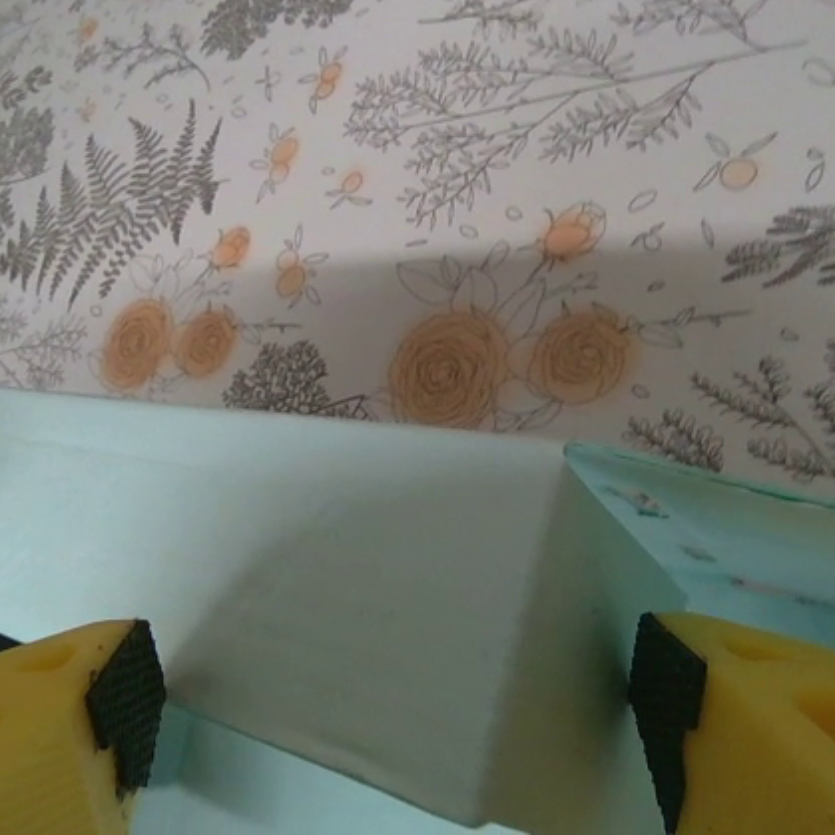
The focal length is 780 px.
Break down the path from the hand to the paper box at (343, 616) into its three gripper-frame parts. Answer: Left by 0.6 centimetres, up by 0.9 centimetres, back by 0.4 centimetres.
